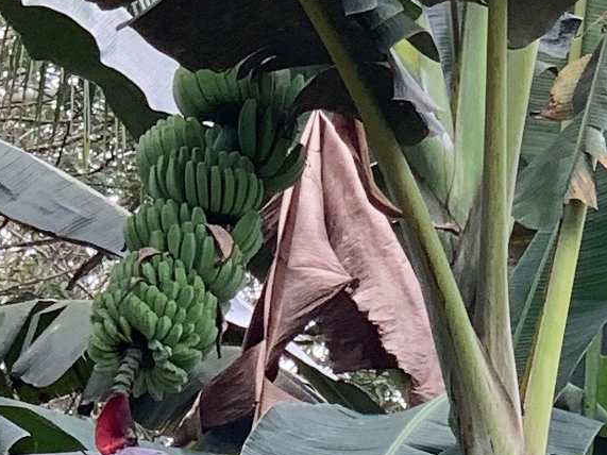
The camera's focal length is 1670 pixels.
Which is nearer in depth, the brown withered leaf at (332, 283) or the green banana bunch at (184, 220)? green banana bunch
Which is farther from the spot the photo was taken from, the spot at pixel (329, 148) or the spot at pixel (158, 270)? spot at pixel (329, 148)
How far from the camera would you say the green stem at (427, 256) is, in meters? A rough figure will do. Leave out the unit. 2.9
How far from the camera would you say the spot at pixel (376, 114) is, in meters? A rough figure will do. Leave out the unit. 3.0
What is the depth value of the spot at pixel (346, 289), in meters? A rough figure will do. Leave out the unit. 3.7
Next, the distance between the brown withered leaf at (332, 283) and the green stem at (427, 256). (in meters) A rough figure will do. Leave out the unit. 0.6
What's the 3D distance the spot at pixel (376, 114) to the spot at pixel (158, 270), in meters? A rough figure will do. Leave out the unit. 0.5
